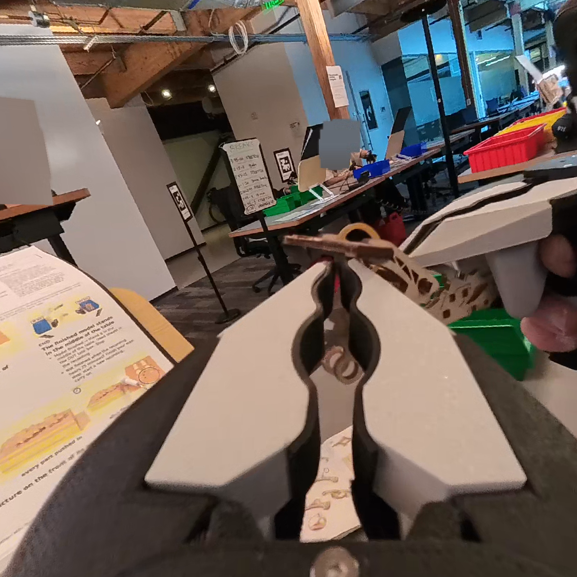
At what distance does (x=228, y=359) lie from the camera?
0.295ft

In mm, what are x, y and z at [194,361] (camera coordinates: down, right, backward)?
(17, -20, -91)

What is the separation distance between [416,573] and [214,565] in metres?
0.03

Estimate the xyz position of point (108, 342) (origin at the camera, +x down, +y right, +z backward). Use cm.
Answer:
(6.6, -20.9, -49.7)

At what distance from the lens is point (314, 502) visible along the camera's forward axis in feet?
1.52

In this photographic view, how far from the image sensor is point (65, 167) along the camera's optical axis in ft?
15.04

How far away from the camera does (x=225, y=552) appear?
0.05m

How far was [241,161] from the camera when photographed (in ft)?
6.21

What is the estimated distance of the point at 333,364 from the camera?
0.512ft

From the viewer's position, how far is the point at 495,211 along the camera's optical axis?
15.9 centimetres

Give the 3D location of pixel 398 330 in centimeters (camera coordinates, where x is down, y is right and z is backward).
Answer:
(1.1, 2.7, -9.4)

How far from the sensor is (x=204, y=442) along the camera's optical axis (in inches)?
2.81

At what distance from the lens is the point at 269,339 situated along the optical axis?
3.73 inches
